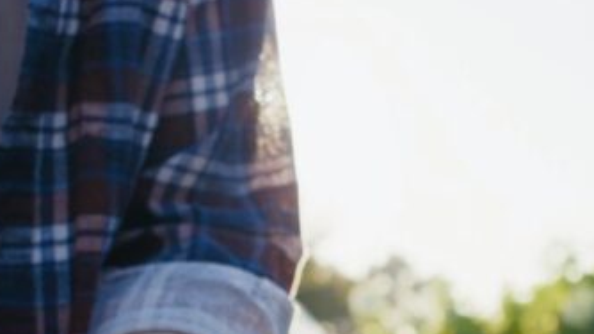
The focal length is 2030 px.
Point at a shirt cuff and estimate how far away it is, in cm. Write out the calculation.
Position in the image: (200, 313)
Opposite edges: (98, 290), (287, 333)
Size in pixels = √((287 − 98)² + (333 − 290)²) = 194 px
Real size ≈ 9.5 cm
Distance from the camera = focal length × real size ÷ size in pixels = 2030 × 9.5 ÷ 194 = 99.4 cm
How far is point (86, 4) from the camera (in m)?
1.019
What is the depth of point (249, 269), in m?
1.034
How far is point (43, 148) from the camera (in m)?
0.982
